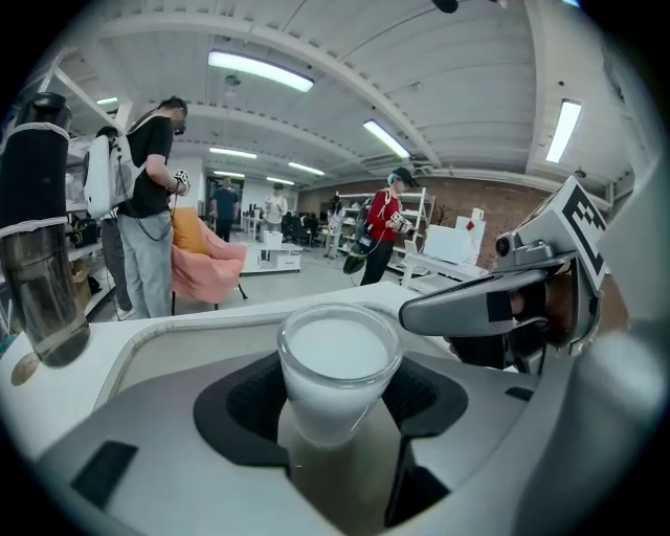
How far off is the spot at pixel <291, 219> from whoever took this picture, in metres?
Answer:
The spot at pixel <291, 219> sits about 4.41 meters away.
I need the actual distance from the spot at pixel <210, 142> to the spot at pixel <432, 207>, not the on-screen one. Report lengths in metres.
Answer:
6.25 meters
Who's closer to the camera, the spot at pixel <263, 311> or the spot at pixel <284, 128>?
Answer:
The spot at pixel <263, 311> is closer.
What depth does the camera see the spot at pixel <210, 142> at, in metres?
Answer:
About 3.12 meters.
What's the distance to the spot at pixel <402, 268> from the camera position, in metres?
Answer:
Its depth is about 3.58 meters.
